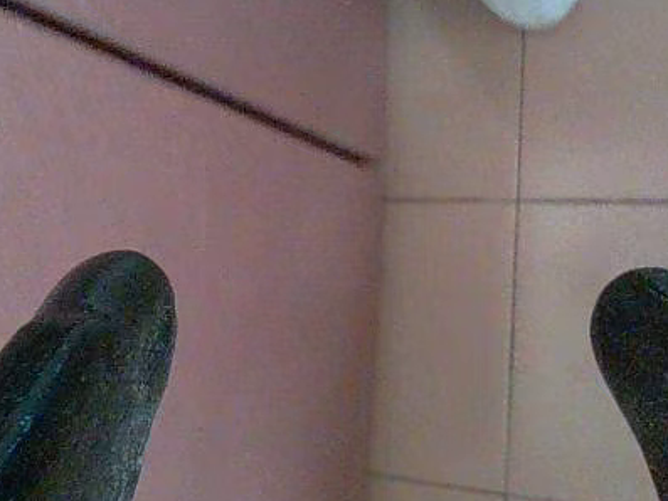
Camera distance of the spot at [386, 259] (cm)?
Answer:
76.9
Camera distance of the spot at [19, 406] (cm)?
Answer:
6.4
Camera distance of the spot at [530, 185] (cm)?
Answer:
70.7
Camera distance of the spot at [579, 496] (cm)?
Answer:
69.1
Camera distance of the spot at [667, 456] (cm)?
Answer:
8.5
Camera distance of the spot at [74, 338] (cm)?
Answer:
7.3
